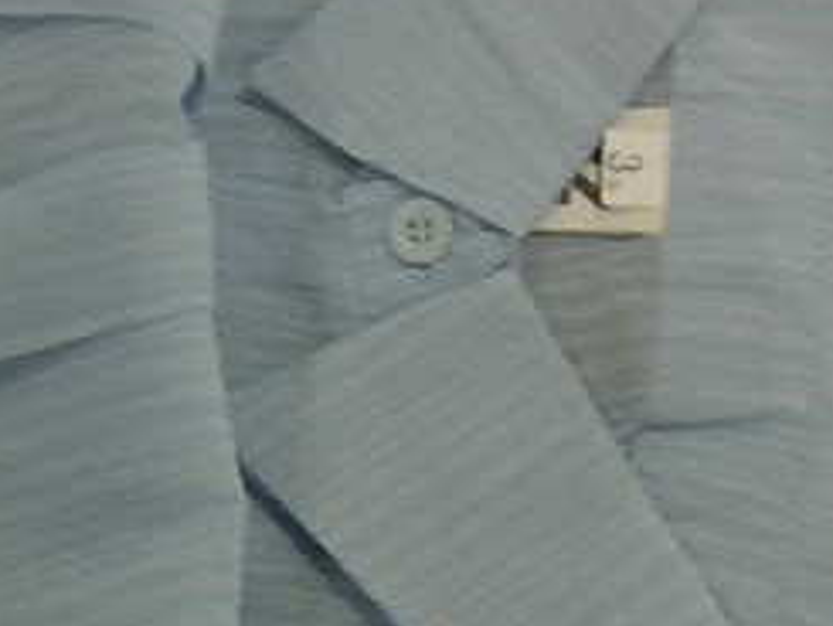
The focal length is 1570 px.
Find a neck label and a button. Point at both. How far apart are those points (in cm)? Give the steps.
Neck label: pixel (610, 171), depth ≈ 29.6 cm
Button: pixel (416, 233), depth ≈ 29.4 cm
Difference in the image plane ≈ 3.9 cm
Depth difference = 29.6 - 29.4 = 0.2 cm
Straight-line distance = √(difference in the image plane² + depth difference²) = √(3.9² + 0.2²) = 3.9 cm
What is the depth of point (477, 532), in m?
0.284
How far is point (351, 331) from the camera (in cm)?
29.2
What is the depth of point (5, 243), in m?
0.293
